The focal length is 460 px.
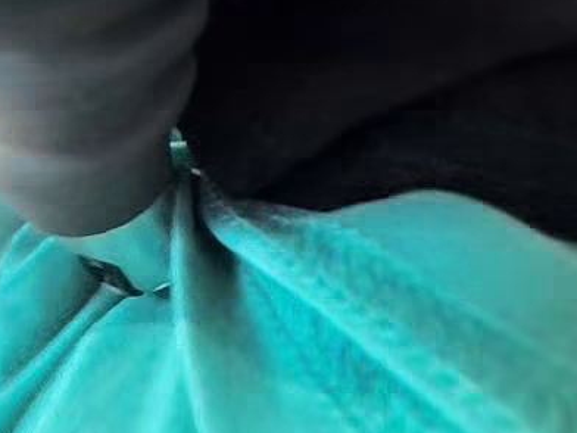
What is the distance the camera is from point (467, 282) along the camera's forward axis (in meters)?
0.077

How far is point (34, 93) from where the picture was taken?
0.201 ft

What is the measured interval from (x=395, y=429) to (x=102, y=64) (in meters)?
0.063

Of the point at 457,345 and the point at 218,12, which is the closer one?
the point at 457,345

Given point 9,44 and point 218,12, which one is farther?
point 218,12

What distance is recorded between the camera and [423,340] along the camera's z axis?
0.228 feet

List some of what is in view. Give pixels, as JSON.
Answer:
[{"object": "teal cloth", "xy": [411, 388]}]

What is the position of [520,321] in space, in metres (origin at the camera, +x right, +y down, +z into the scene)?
(0.035, 0.016, 0.072)

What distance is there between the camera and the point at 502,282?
0.252ft

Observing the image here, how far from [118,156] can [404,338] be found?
5.3 cm

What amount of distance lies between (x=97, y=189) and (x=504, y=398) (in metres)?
0.069

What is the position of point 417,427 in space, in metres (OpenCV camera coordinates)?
(0.017, 0.028, 0.064)

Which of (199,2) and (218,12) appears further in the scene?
(218,12)

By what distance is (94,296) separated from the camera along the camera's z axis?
0.291 ft

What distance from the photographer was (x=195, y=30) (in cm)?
7.0

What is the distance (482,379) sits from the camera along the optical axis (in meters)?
0.066

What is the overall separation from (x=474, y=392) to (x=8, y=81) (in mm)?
74

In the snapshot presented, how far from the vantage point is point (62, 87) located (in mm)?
61
